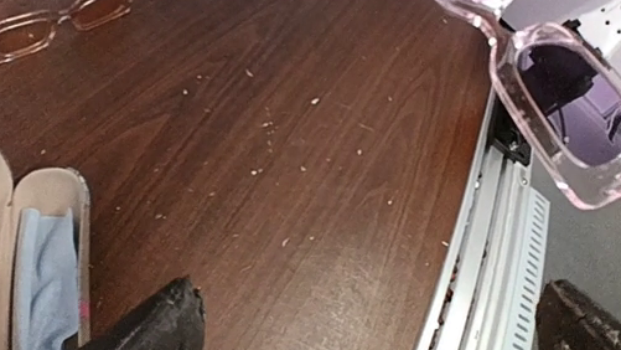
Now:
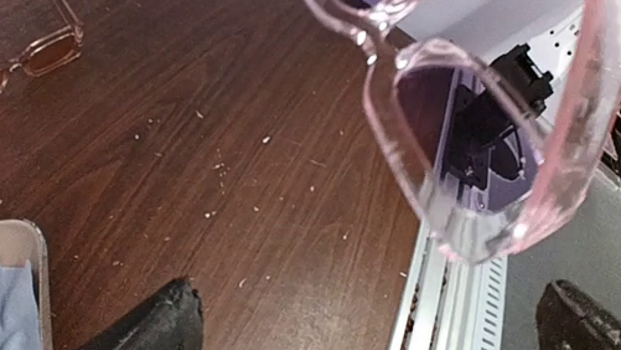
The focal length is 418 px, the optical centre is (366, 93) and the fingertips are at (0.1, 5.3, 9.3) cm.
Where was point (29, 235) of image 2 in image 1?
[72, 183]
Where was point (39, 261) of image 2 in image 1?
[80, 209]
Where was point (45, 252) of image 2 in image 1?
[87, 201]
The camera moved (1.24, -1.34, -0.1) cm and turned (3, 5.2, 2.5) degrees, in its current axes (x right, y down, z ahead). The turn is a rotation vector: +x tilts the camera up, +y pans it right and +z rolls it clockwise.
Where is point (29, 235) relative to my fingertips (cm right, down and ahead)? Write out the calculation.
Same point in image 1: (72, 183)
Lens distortion: too large to triangulate
Depth by eye ≈ 19.2 cm
Right of the camera ≈ -21.1 cm
Down from the camera ≈ 8.9 cm
From the fingertips = (right, down, depth) - fingertips = (-21.1, 8.9, 19.2) - (0.1, 5.3, 9.3) = (-21.2, 3.6, 9.9) cm
Would closing now pinch that exact spot? no
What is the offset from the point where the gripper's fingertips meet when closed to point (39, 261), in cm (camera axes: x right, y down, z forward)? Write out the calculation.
Same point in image 1: (80, 209)
Lens distortion: too large to triangulate
Depth by eye ≈ 18.4 cm
Right of the camera ≈ -19.7 cm
Down from the camera ≈ 10.1 cm
From the fingertips = (right, down, depth) - fingertips = (-19.7, 10.1, 18.4) - (0.1, 5.3, 9.3) = (-19.8, 4.8, 9.1) cm
Would closing now pinch that exact spot? no
